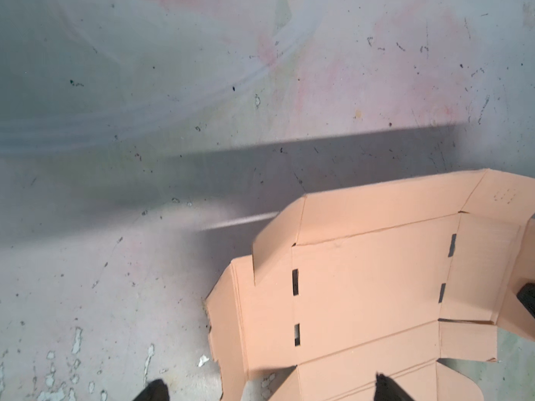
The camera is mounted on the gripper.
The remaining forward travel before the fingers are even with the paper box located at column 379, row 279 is 11.5 centimeters.
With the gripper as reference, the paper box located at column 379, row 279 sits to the right.
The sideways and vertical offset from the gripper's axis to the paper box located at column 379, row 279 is 9.2 centimeters to the right and 4.1 centimeters down.
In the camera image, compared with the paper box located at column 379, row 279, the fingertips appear lower.
